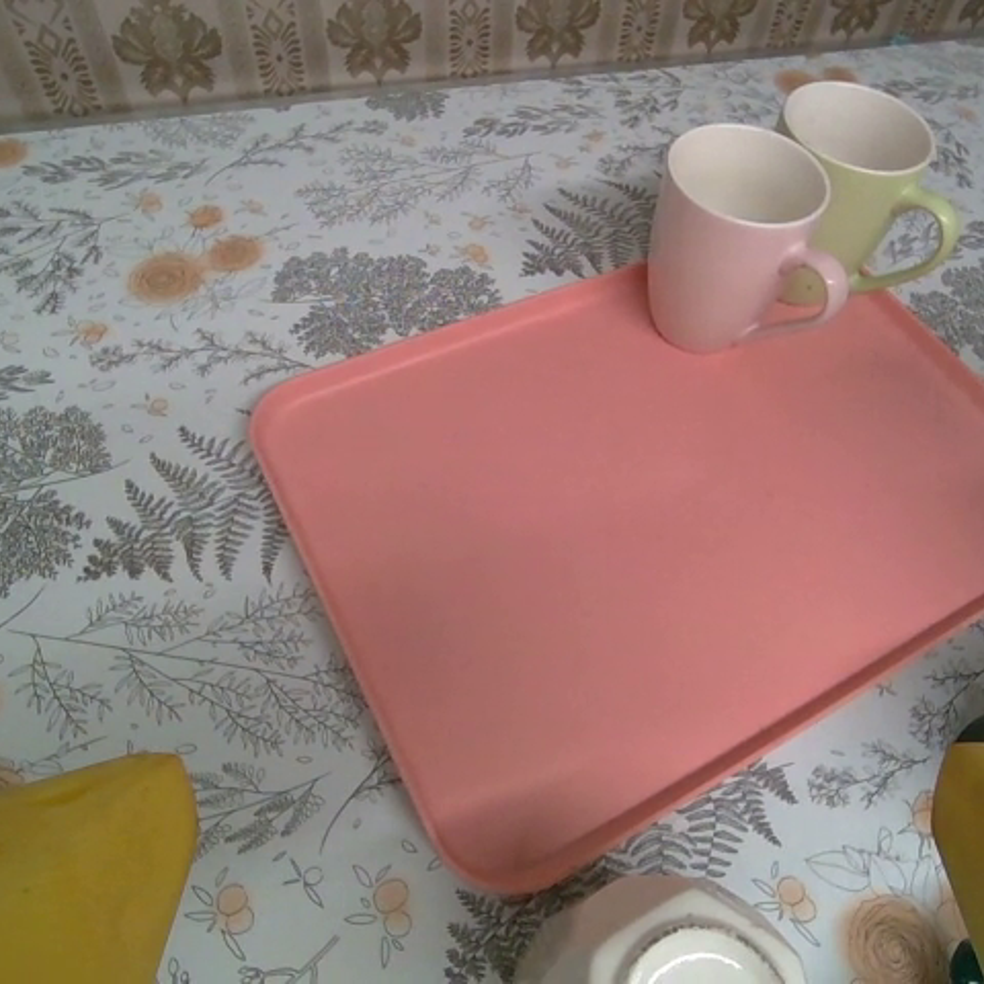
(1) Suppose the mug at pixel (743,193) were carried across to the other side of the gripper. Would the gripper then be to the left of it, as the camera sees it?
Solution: no
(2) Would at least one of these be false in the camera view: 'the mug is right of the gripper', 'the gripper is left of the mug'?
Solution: no
